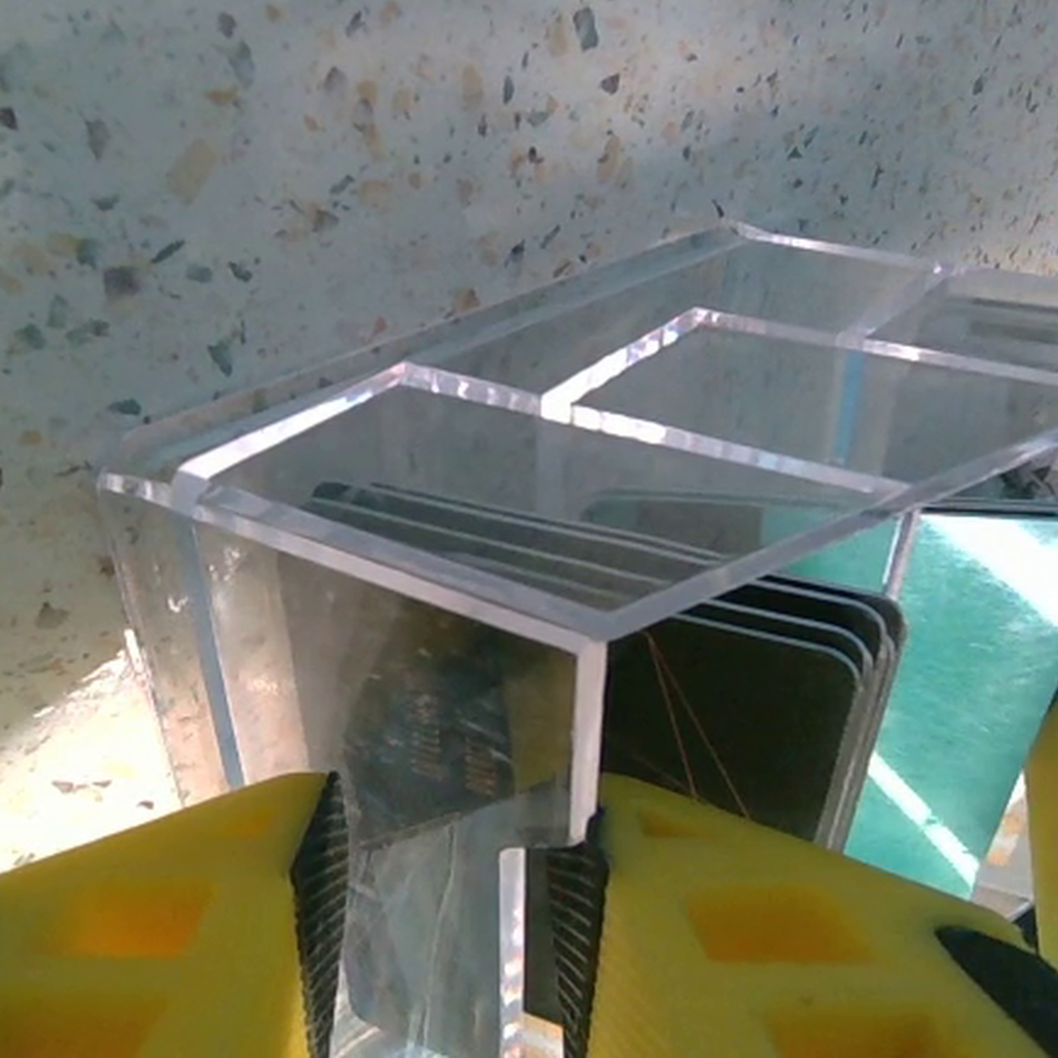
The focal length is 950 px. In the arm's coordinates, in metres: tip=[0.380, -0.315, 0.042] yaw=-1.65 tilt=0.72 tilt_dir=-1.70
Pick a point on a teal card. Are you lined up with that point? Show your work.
Teal card: at (983, 669)
Going straight down, the gripper lands at: (446, 820)
Error right in the image ≈ 0.057 m
Error up in the image ≈ 0.005 m
Image right, in the arm's axes = (cos(yaw), sin(yaw)) = (cos(-1.65), sin(-1.65)) = (-0.079, -0.997)
Image up, in the arm's axes = (-sin(yaw), cos(yaw)) = (0.997, -0.079)
Move = error right · image right + error up · image up = 0.057 · (-0.079, -0.997) + 0.005 · (0.997, -0.079) = (0.000, -0.057) m
New position = tip + move = (0.380, -0.315) + (0.000, -0.057) = (0.380, -0.372) m
Distance to move = √(0.000² + (-0.057)²) = 0.057 m
Lined up (within 0.02 m)? 0.057 ≥ 0.02, so no
